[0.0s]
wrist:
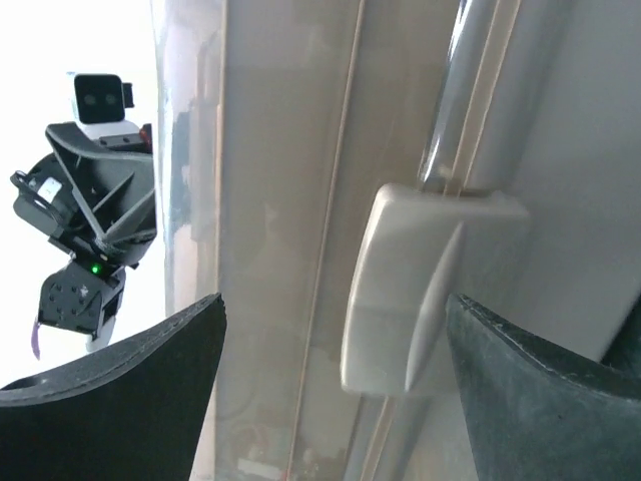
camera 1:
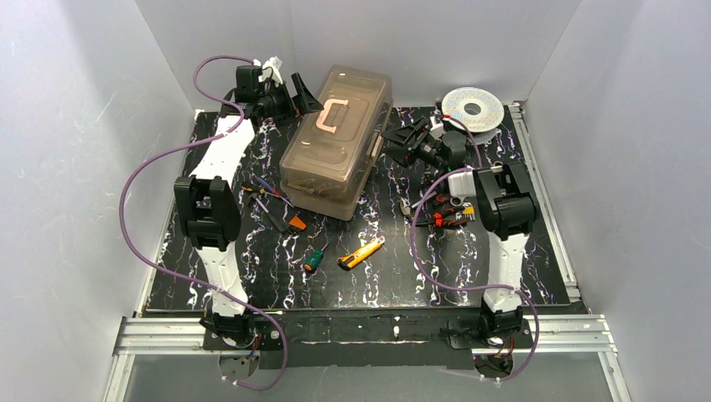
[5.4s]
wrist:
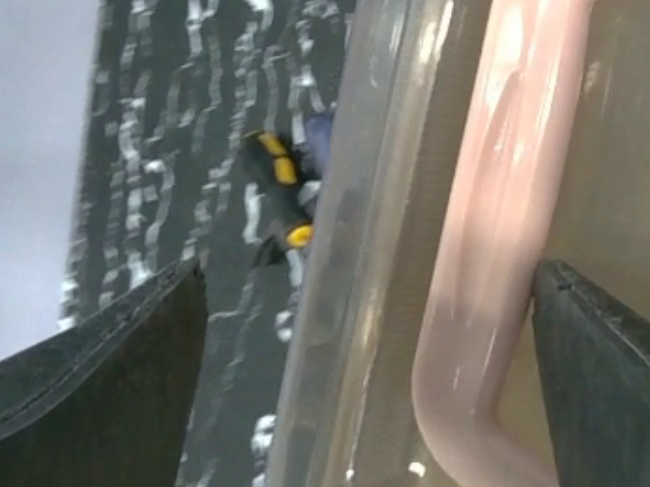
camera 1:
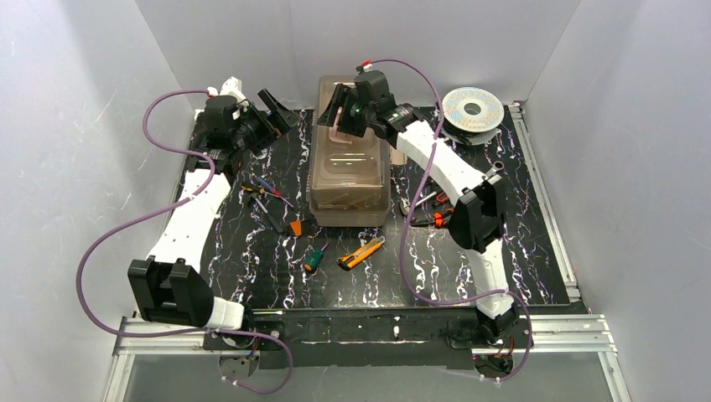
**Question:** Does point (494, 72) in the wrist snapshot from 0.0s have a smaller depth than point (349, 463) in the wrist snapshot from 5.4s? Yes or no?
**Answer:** yes

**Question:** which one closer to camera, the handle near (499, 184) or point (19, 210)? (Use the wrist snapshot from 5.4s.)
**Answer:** the handle near (499, 184)

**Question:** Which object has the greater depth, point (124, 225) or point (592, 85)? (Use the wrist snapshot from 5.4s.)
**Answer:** point (124, 225)

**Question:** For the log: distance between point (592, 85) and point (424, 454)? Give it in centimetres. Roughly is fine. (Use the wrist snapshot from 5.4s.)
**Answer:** 8 cm

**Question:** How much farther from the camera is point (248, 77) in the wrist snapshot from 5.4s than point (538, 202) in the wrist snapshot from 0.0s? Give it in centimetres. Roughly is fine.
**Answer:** 36 cm

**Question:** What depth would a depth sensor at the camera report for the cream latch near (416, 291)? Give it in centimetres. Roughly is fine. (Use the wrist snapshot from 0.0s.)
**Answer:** 15 cm

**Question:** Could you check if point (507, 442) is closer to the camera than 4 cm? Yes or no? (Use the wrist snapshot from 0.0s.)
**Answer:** no

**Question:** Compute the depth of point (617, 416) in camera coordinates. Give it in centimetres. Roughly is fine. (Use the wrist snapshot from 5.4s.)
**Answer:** 10 cm

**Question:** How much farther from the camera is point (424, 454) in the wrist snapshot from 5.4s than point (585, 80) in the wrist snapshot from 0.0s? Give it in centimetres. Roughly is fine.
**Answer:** 4 cm

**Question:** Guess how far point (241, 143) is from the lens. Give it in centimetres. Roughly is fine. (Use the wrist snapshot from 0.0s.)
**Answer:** 16 cm

